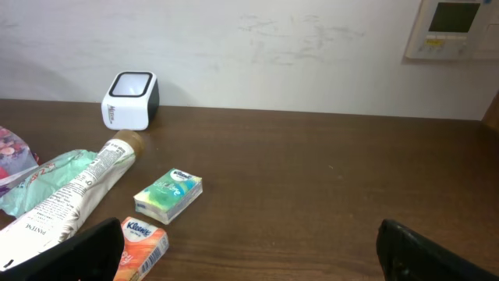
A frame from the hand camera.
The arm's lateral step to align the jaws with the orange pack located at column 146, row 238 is 4.2 inches to the left.
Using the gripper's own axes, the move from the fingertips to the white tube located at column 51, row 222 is 8.2 inches to the left, 4.7 inches down and 5.2 inches forward.
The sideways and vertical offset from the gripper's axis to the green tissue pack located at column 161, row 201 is 4.1 inches to the left and 4.8 inches down.
